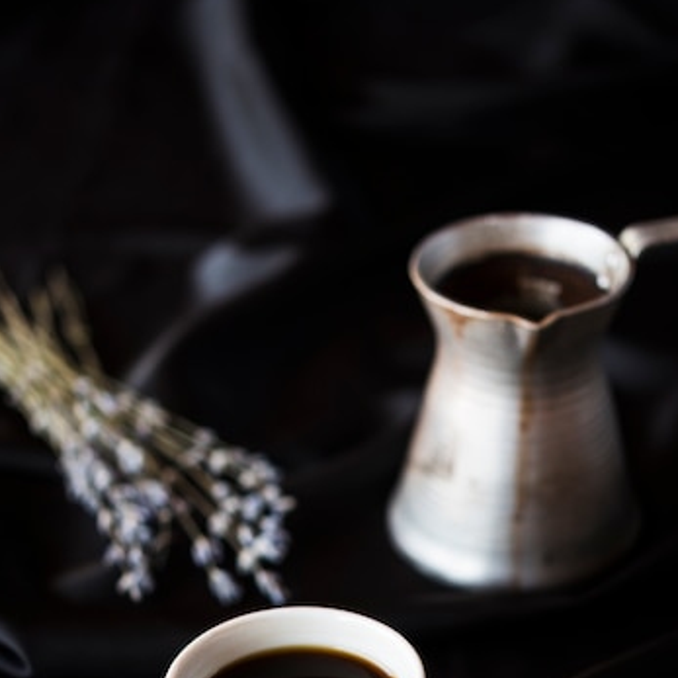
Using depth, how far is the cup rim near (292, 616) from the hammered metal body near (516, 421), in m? Close to 0.112 m.
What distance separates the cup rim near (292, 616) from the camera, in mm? It's about 617 mm away.
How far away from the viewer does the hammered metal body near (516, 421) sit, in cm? Depth: 69.5 cm.
